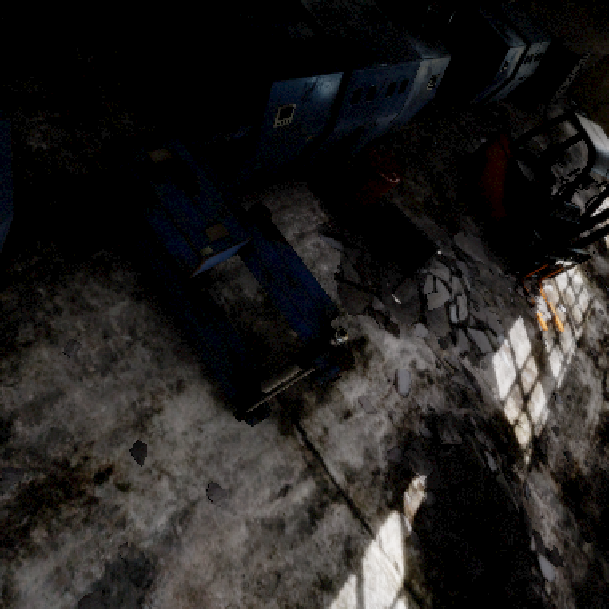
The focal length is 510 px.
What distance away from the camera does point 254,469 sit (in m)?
5.19

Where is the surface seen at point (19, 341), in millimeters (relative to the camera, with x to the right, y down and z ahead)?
(-2443, 304, 4337)

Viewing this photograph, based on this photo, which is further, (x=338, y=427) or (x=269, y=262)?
(x=338, y=427)

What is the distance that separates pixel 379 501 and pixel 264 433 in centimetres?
154

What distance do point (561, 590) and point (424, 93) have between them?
24.5ft

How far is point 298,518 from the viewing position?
207 inches

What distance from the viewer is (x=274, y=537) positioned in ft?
16.5

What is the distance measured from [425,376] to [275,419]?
103 inches

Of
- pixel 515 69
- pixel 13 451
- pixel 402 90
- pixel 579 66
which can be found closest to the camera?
pixel 13 451

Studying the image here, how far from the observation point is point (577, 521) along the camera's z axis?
7.84 metres

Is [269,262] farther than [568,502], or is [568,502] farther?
[568,502]

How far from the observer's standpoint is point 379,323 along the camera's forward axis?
7192 mm

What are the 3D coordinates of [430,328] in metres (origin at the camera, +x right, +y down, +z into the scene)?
(1.86, 0.31, 7.83)

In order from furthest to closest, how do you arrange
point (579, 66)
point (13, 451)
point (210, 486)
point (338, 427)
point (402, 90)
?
point (579, 66), point (402, 90), point (338, 427), point (210, 486), point (13, 451)

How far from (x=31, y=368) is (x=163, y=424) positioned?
1.26 metres

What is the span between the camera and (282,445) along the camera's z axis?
5.48 metres

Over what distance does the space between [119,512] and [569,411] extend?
7.54 m

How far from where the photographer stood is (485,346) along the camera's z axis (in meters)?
8.45

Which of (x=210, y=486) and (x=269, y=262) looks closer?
(x=269, y=262)

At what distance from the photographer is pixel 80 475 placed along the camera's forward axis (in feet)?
13.9

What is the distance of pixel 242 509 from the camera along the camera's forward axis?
495 centimetres

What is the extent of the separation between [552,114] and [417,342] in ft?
45.2

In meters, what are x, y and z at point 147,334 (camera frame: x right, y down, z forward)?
(-1.56, 0.28, 5.07)
